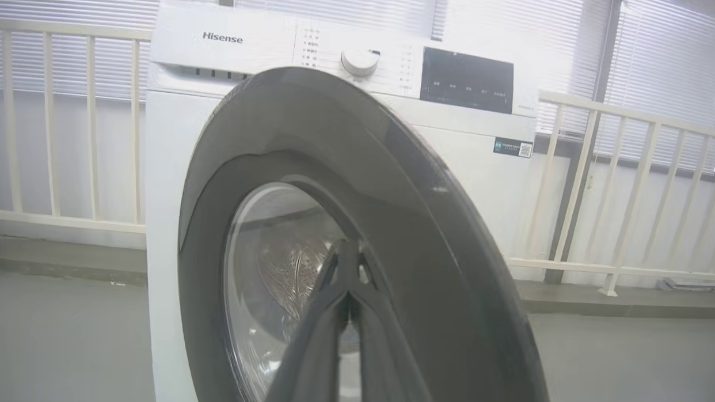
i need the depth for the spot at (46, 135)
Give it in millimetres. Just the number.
1162
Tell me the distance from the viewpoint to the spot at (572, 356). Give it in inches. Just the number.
40.9
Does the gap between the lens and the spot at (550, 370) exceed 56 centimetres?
yes
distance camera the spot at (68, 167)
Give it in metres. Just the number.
1.223
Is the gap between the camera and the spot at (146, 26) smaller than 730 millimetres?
no
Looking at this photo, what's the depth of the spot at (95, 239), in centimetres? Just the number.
138.5
